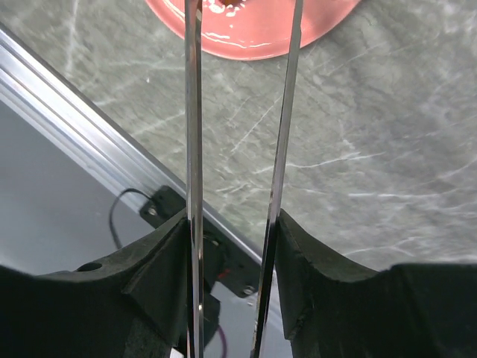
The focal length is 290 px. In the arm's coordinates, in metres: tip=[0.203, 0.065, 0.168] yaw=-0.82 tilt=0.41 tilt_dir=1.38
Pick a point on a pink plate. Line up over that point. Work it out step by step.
Pink plate: at (250, 30)
Going straight down, the gripper lands at: (281, 112)
Gap right in the picture ≈ -0.028 m
Gap up in the picture ≈ 0.073 m
Picture right, in the arm's axes = (cos(yaw), sin(yaw)) = (cos(-0.82), sin(-0.82)) = (0.682, -0.731)
Picture up, in the arm's axes = (-sin(yaw), cos(yaw)) = (0.731, 0.682)
Move = gap right · picture right + gap up · picture up = -0.028 · (0.682, -0.731) + 0.073 · (0.731, 0.682) = (0.034, 0.070) m
New position = tip + move = (0.203, 0.065) + (0.034, 0.070) = (0.237, 0.135) m
Length of the move = √(0.034² + 0.070²) = 0.078 m
Lined up to begin with (within 0.02 m)? 0.078 ≥ 0.02, so no
